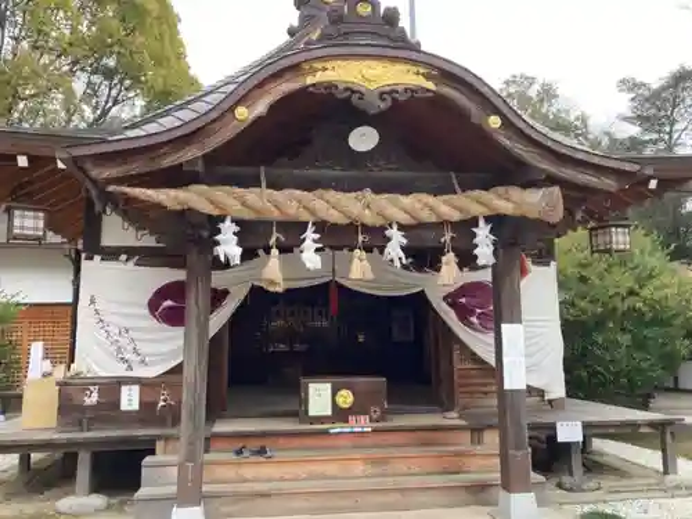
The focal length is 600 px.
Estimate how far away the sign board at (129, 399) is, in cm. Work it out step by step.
Edges: (129, 384), (129, 411)
Physical size ≈ 30.7 cm
Size in pixels = 411 - 384 = 27 px
Depth = focal length · physical size / size in pixels = 600 · 30.7 / 27 = 682.2 cm
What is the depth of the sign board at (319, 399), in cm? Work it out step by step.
Edges: (319, 382), (319, 416)
Physical size ≈ 37.6 cm
Size in pixels = 416 - 382 = 34 px
Depth = focal length · physical size / size in pixels = 600 · 37.6 / 34 = 663.5 cm
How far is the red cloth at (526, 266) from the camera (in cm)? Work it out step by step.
Edges: (522, 253), (523, 279)
Physical size ≈ 34.1 cm
Size in pixels = √((523 - 522)² + (279 - 253)²) = 26 px
Depth = focal length · physical size / size in pixels = 600 · 34.1 / 26 = 786.9 cm
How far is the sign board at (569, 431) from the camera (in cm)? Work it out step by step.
Edges: (555, 431), (583, 431)
Physical size ≈ 30.7 cm
Size in pixels = 583 - 555 = 28 px
Depth = focal length · physical size / size in pixels = 600 · 30.7 / 28 = 657.9 cm
